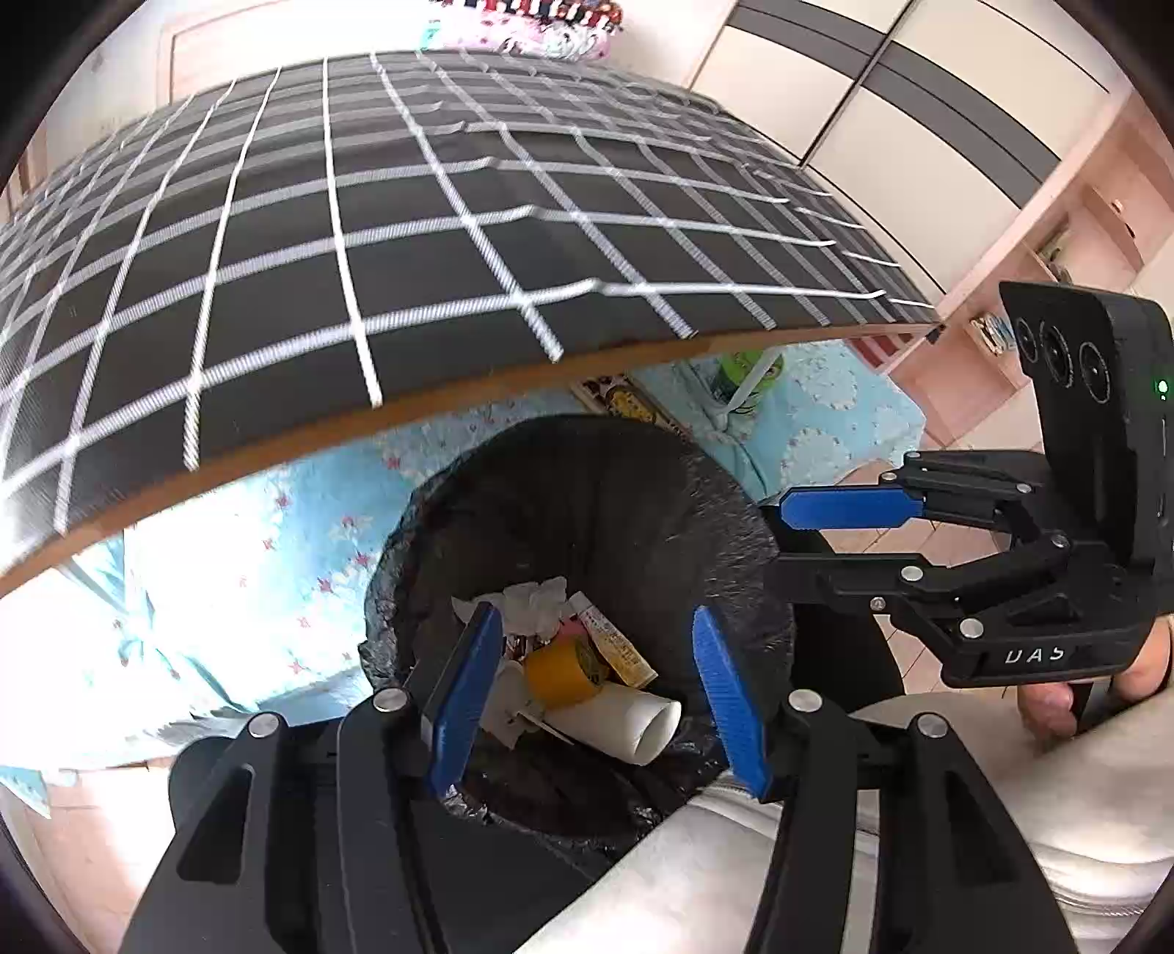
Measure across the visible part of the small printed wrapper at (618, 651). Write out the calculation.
Actual span: about 9.4 cm
Edges: (571, 596), (647, 686)
Apparent span = sqrt((647 - 571)^2 + (686 - 596)^2) = 118 px
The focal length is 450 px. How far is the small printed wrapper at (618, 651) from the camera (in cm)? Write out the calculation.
Depth = focal length * actual span / apparent span = 450 * 9.4 / 118 = 35.8 cm
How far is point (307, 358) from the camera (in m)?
0.093
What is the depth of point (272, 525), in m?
0.300
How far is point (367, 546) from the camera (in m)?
0.325
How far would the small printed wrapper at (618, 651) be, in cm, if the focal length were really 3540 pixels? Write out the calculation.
Depth = focal length * actual span / apparent span = 3540 * 9.4 / 118 = 282.0 cm
